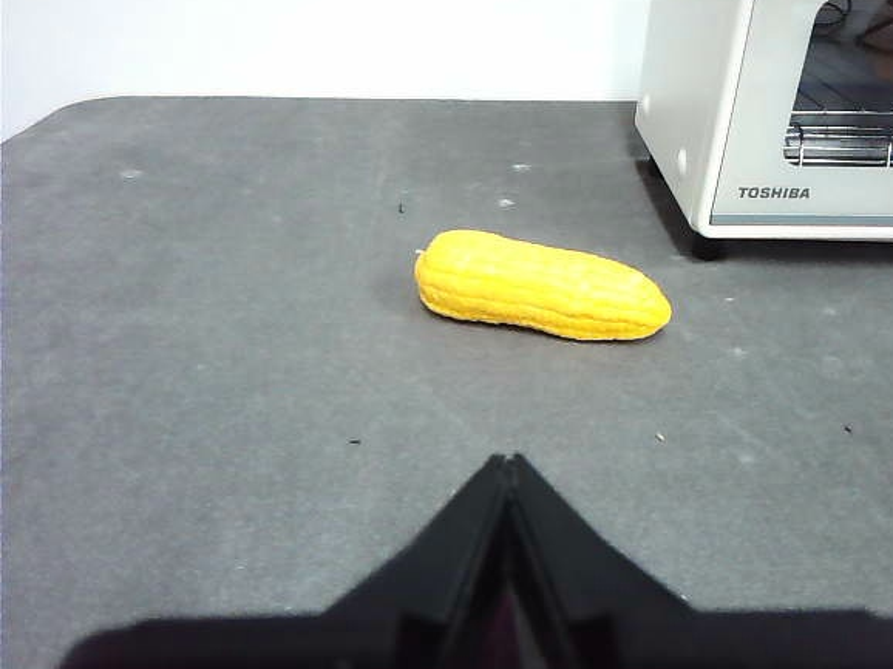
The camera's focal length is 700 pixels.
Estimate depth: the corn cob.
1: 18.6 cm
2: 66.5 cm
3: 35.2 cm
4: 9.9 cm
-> 3
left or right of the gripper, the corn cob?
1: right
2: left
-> 1
